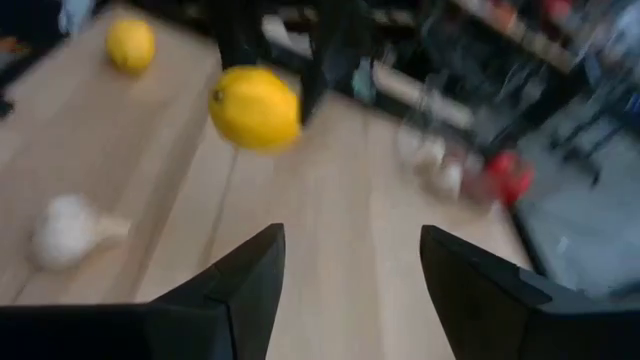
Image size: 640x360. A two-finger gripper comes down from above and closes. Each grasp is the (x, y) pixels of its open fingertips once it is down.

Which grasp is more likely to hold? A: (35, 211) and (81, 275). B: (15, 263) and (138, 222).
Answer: A

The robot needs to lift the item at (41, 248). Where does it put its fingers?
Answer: [[36, 276], [107, 205]]

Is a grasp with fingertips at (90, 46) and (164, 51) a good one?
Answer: Yes

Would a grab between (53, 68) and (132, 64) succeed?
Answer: No

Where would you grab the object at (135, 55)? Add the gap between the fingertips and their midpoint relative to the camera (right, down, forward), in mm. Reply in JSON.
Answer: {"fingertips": [[95, 45], [162, 59]], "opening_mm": 72, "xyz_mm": [-239, -159, 399]}

